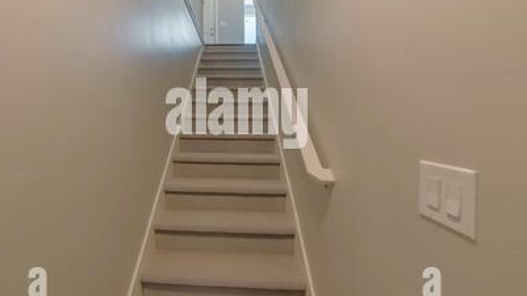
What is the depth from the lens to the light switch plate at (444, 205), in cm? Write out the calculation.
Edges: (420, 160), (474, 239)
Physical size across the view: about 17.9 cm
Apparent size = sqrt((474 - 420)^2 + (239 - 160)^2) = 96 px
Focal length: about 330 px
Depth = focal length * physical size / apparent size = 330 * 17.9 / 96 = 61.5 cm
